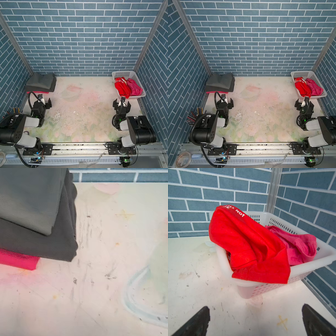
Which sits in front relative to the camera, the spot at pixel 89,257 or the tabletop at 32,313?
tabletop at 32,313
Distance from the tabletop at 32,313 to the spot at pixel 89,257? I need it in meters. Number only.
0.112
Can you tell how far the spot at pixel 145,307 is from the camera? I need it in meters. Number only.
0.239
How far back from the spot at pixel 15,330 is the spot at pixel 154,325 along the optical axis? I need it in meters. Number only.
0.037
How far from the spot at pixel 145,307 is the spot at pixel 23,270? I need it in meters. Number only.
0.150
